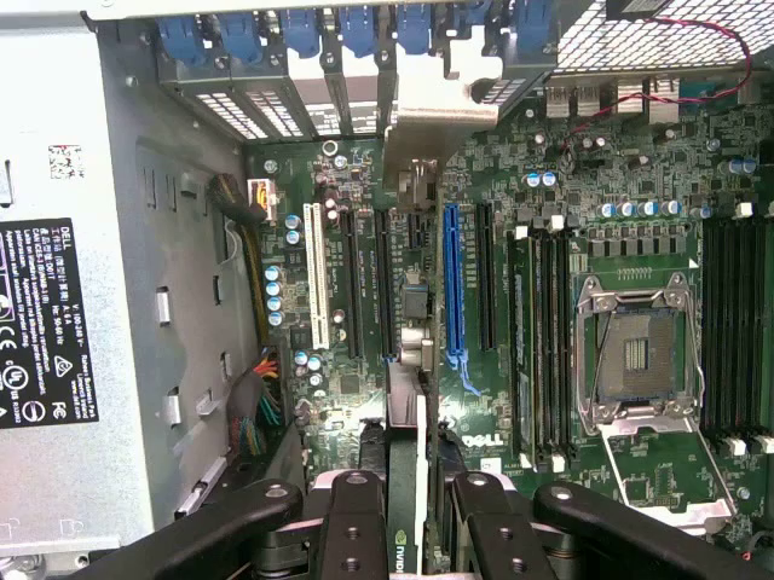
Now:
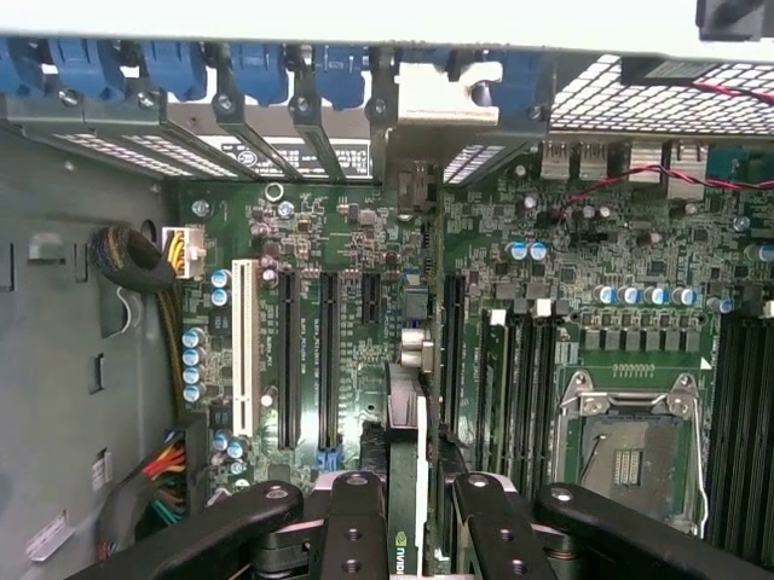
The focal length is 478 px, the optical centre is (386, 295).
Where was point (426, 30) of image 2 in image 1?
out of view
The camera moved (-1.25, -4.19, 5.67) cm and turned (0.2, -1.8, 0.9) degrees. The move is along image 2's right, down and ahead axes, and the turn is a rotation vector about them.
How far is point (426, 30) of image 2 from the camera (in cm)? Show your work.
Same point in image 1: out of view, so can't triangulate
Estimated depth: about 8.3 cm
